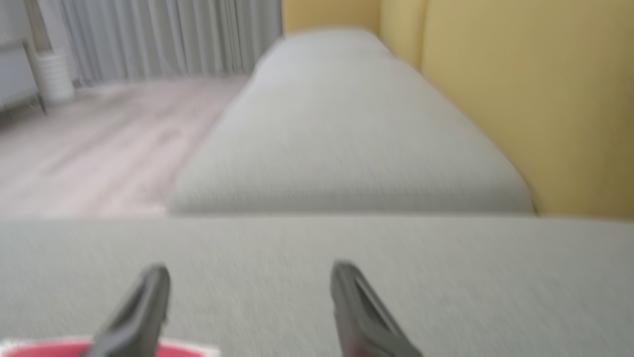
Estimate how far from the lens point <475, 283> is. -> 33.5cm
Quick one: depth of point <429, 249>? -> 38.5cm
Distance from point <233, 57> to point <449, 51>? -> 285.3cm
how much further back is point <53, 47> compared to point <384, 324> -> 308.4cm
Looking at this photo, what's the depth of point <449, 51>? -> 123.9cm
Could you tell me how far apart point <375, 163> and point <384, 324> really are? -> 56.6cm
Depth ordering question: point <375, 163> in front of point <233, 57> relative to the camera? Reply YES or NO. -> YES
